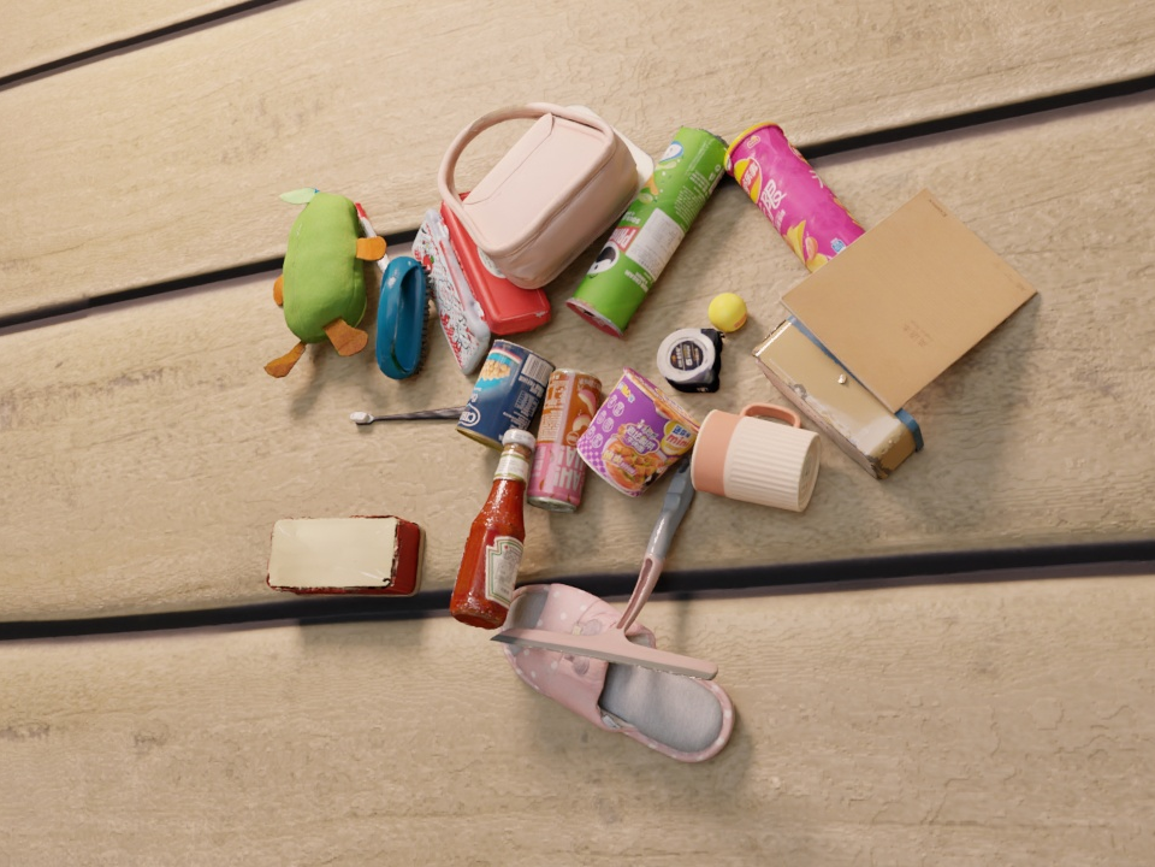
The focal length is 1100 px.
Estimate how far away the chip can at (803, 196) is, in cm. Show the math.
Opposite edges: (741, 133), (838, 253)
Real span parallel to the image plane ≈ 15.8 cm
Span in the image = √((838 - 741)² + (253 - 133)²) = 154 px
Distance from the camera = focal length · real span / span in the image = 1100 · 15.8 / 154 = 112.9 cm
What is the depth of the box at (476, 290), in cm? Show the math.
Opposite edges: (430, 209), (516, 334)
Real span parallel to the image plane ≈ 17.6 cm
Span in the image = √((516 - 430)² + (334 - 209)²) = 152 px
Distance from the camera = focal length · real span / span in the image = 1100 · 17.6 / 152 = 127.4 cm
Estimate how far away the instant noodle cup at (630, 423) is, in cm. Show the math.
Opposite edges: (667, 396), (603, 479)
Real span parallel to the image plane ≈ 10.7 cm
Span in the image = √((667 - 603)² + (479 - 396)²) = 105 px
Distance from the camera = focal length · real span / span in the image = 1100 · 10.7 / 105 = 112.1 cm
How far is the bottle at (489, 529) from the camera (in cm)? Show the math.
Opposite edges: (527, 430), (474, 627)
Real span parallel to the image plane ≈ 20.6 cm
Span in the image = √((527 - 474)² + (627 - 430)²) = 204 px
Distance from the camera = focal length · real span / span in the image = 1100 · 20.6 / 204 = 111.1 cm
